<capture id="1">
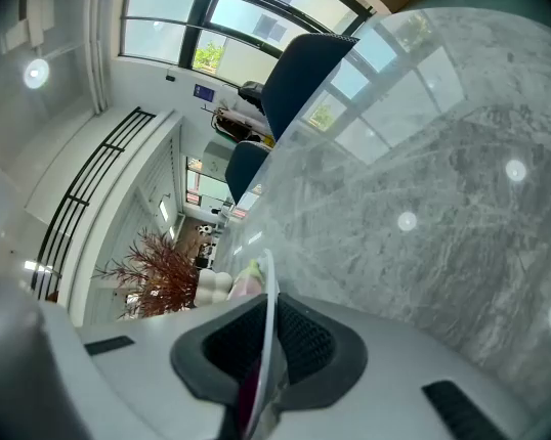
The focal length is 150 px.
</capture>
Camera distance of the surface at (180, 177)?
4.57 metres.
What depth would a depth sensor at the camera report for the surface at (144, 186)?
2.93 metres.
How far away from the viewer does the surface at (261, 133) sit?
2.89 metres.
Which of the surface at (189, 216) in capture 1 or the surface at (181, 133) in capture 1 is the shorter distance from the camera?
The surface at (181, 133) in capture 1.
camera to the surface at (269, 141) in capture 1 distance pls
3.16 metres.
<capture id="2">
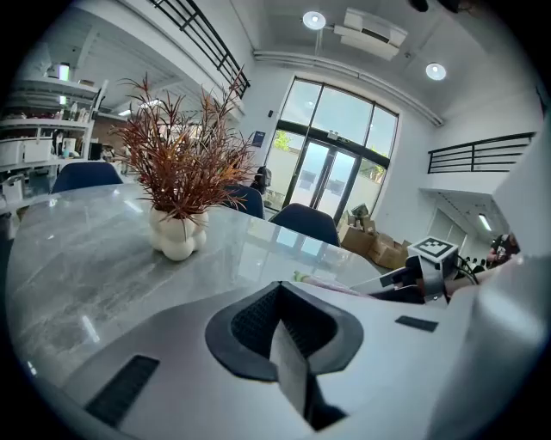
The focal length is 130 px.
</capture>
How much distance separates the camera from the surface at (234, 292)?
0.18 metres.
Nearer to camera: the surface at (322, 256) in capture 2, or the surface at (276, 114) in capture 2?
The surface at (322, 256) in capture 2.
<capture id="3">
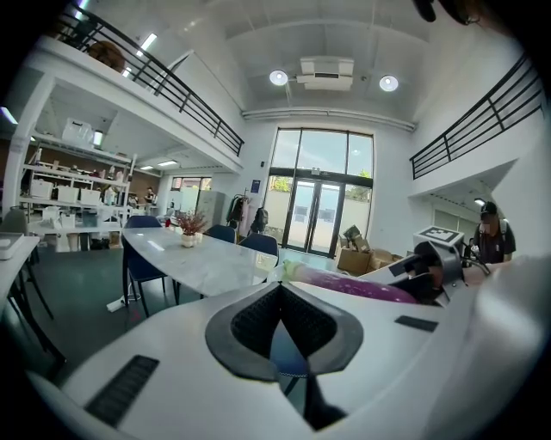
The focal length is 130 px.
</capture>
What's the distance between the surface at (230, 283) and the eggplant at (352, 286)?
0.49 metres.
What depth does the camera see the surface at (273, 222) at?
4.42 metres.
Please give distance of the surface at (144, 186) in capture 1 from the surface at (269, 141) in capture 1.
3.05 metres.
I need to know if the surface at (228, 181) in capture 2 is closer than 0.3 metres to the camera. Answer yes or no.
Yes.
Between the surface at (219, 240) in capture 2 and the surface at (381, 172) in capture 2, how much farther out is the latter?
2.91 metres.
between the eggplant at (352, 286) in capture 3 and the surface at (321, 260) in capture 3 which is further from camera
The surface at (321, 260) in capture 3.
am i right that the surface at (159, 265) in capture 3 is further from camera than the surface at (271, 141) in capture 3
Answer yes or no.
No.
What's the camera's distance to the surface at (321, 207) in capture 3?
4.09 metres.
